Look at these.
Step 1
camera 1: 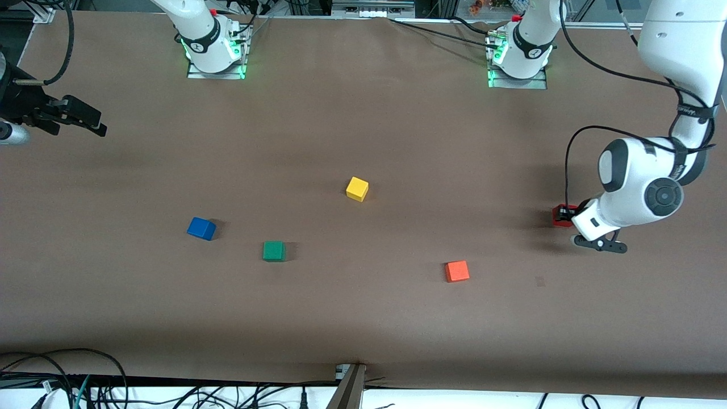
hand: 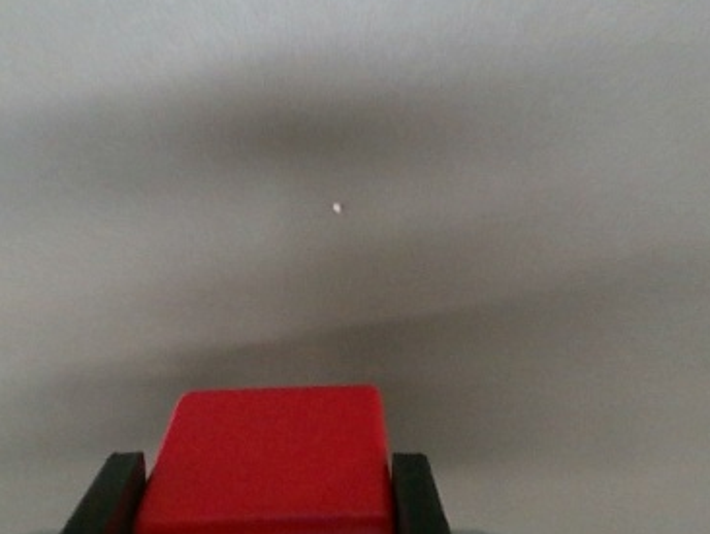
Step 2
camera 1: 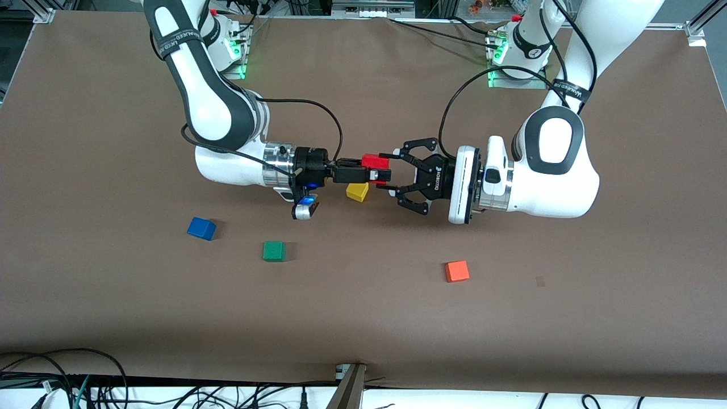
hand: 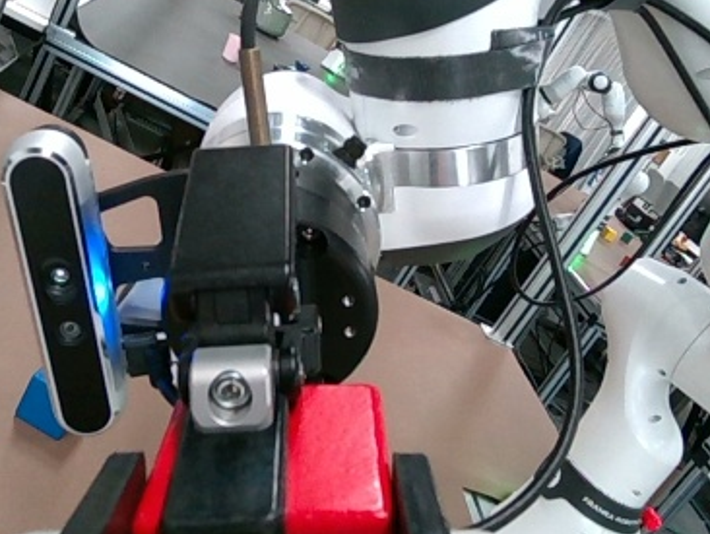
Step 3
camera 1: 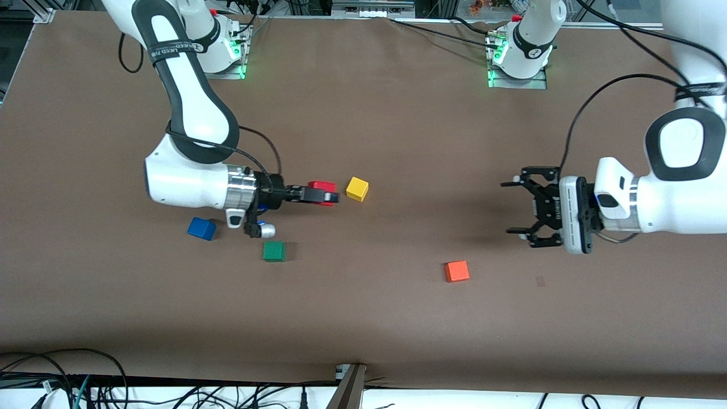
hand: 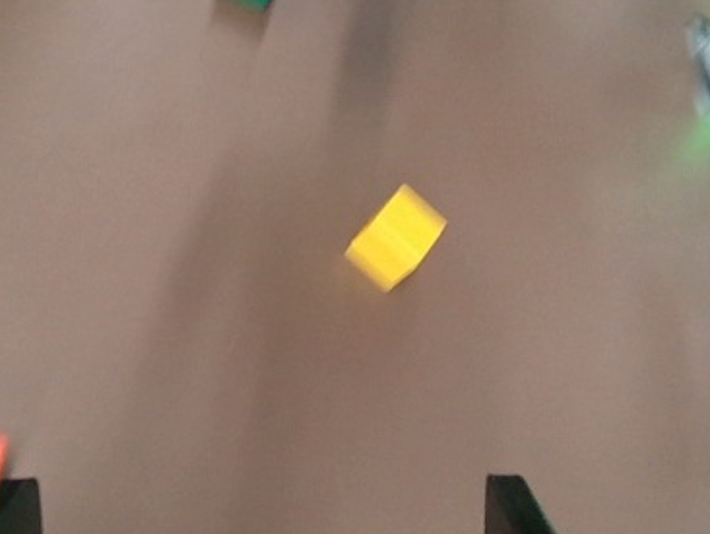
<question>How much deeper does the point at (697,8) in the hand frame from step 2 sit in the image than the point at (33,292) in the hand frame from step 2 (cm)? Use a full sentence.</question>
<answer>Compared with the point at (33,292) in the hand frame from step 2, the point at (697,8) in the hand frame from step 2 is farther from the lens by 21.3 cm.</answer>
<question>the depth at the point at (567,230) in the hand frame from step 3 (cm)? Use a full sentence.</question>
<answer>Looking through the camera, the point at (567,230) in the hand frame from step 3 is about 76.7 cm away.</answer>
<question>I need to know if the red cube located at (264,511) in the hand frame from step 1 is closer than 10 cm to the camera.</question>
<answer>no</answer>
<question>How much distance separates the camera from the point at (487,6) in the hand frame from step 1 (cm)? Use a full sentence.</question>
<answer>The distance from the camera to the point at (487,6) in the hand frame from step 1 is 19.3 cm.</answer>
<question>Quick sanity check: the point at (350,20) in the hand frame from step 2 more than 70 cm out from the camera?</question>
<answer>no</answer>
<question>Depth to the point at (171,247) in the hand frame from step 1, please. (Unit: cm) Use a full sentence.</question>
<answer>The picture puts the point at (171,247) in the hand frame from step 1 at a depth of 20.9 cm.</answer>
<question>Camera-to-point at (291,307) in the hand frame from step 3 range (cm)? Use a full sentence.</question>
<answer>The camera depth at the point at (291,307) in the hand frame from step 3 is 58.6 cm.</answer>
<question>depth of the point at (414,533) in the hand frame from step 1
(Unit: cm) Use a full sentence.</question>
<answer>The camera is separated from the point at (414,533) in the hand frame from step 1 by 13.1 cm.</answer>
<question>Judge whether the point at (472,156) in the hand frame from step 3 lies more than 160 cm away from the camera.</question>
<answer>no</answer>
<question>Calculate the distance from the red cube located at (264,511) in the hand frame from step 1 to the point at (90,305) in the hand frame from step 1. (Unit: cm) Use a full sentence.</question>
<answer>The 3D distance between the red cube located at (264,511) in the hand frame from step 1 and the point at (90,305) in the hand frame from step 1 comes to 9.9 cm.</answer>
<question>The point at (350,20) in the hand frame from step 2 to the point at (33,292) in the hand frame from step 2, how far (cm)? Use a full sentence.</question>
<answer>The straight-line distance between the point at (350,20) in the hand frame from step 2 and the point at (33,292) in the hand frame from step 2 is 20.5 cm.</answer>
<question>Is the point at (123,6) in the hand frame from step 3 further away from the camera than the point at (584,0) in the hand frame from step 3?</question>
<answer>no</answer>
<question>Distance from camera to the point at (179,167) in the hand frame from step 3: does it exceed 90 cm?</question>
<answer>no</answer>
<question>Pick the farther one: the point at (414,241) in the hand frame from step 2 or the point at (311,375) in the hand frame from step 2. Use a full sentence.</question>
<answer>Between the point at (414,241) in the hand frame from step 2 and the point at (311,375) in the hand frame from step 2, the greater distance from the camera belongs to the point at (414,241) in the hand frame from step 2.</answer>
